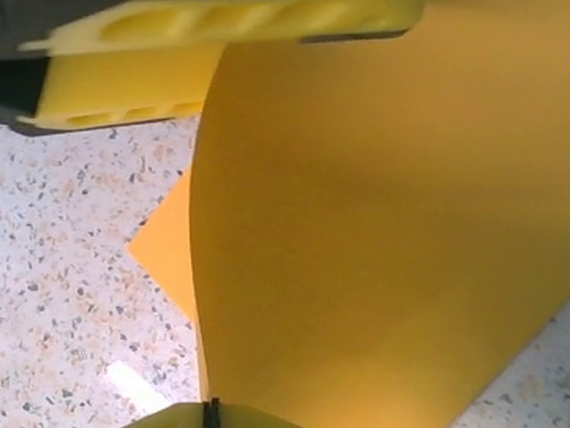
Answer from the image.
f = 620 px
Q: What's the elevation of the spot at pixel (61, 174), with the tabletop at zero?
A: Relative to the tabletop, the height of the spot at pixel (61, 174) is 0.0 cm.
